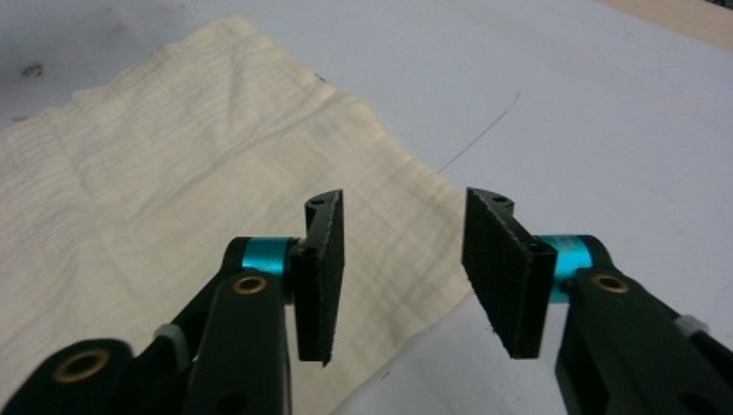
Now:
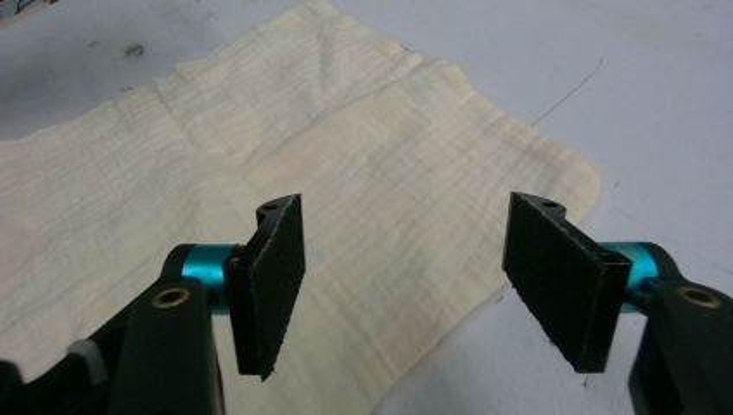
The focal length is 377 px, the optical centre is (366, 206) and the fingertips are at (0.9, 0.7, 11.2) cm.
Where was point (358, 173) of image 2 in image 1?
[255, 228]
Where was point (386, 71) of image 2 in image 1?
[297, 105]
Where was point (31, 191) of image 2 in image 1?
out of view
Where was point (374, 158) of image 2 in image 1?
[273, 209]
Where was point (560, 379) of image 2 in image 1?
out of view
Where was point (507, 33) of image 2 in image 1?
[425, 61]
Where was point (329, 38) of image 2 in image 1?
[241, 64]
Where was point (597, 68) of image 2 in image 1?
[514, 102]
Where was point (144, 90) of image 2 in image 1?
[38, 122]
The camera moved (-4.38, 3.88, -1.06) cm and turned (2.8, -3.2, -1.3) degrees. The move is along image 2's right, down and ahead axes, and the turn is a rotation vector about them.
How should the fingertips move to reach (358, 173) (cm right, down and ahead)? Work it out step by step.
In image 1: (255, 228)
Lens distortion: small
With the camera's turn undone = (255, 228) rotated by (-2.8, 3.2, 1.3) degrees = (276, 244)
Parallax in x = 276 − 358 = -82 px
Pixels from centre = 276 − 366 = -90 px
Depth = (focal length × move right − pixels from centre × move ahead) / parallax = (377 × (-4.38) − (-90) × (-1.06)) / (-82) = (-1651.26 − 95.4) / (-82) = -1746.66 / (-82) = 21.3 cm
Right of the camera = (x − centre x) × depth / focal length = (358 − 366) × 21.3 / 377 = -0.5 cm
Down from the camera = (y − centre y) × depth / focal length = (173 − 206) × 21.3 / 377 = -1.9 cm
From the fingertips = (right, down, depth) − fingertips = (-0.5, -1.9, 21.3) − (0.9, 0.7, 11.2) = (-1.4, -2.6, 10.1) cm
Between the fingers? no
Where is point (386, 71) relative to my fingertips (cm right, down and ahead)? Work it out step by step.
In image 1: (297, 105)
Lens distortion: small
With the camera's turn undone = (297, 105) rotated by (-2.8, 3.2, 1.3) degrees = (321, 124)
Parallax in x = 321 − 386 = -65 px
Pixels from centre = 321 − 366 = -45 px
Depth = (focal length × move right − pixels from centre × move ahead) / parallax = (377 × (-4.38) − (-45) × (-1.06)) / (-65) = (-1651.26 − 47.7) / (-65) = -1698.96 / (-65) = 26.1 cm
Right of the camera = (x − centre x) × depth / focal length = (386 − 366) × 26.1 / 377 = 1.4 cm
Down from the camera = (y − centre y) × depth / focal length = (71 − 206) × 26.1 / 377 = -9.3 cm
From the fingertips = (right, down, depth) − fingertips = (1.4, -9.3, 26.1) − (0.9, 0.7, 11.2) = (0.5, -10.0, 14.9) cm
Between the fingers? no
